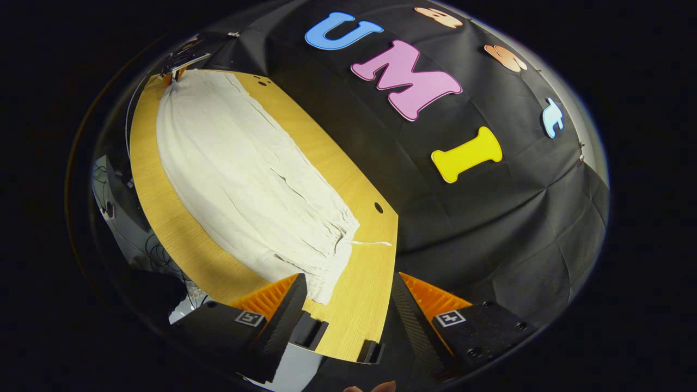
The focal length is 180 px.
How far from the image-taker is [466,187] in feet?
2.073

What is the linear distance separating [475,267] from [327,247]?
758mm

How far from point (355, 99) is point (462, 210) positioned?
729 millimetres

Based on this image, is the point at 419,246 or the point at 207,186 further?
the point at 419,246

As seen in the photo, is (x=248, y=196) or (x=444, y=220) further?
(x=444, y=220)

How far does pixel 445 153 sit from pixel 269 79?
3.160ft

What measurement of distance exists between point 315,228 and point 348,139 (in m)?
0.529

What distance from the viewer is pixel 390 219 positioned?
0.721 metres

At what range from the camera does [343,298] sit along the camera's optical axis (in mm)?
288

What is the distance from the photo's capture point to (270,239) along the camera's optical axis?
25.2 cm

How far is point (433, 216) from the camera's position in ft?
2.526

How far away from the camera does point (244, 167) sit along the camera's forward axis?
0.287 metres

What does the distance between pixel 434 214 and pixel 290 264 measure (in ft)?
2.345

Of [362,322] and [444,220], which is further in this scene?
[444,220]

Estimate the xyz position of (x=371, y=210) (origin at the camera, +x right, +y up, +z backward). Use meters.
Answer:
(0.077, -0.041, -0.620)

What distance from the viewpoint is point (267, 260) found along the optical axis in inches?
8.96

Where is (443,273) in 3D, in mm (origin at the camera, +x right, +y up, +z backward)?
(466, -409, -706)

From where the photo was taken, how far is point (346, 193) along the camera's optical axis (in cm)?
55.6

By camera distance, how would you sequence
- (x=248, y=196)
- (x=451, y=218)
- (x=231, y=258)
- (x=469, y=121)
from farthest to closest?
1. (x=451, y=218)
2. (x=469, y=121)
3. (x=248, y=196)
4. (x=231, y=258)

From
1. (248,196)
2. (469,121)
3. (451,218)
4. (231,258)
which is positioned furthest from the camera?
(451,218)

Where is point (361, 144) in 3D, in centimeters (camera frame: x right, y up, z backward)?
(5.3, 27.4, -71.2)

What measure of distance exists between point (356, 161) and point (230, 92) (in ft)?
2.056

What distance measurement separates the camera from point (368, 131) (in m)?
0.667
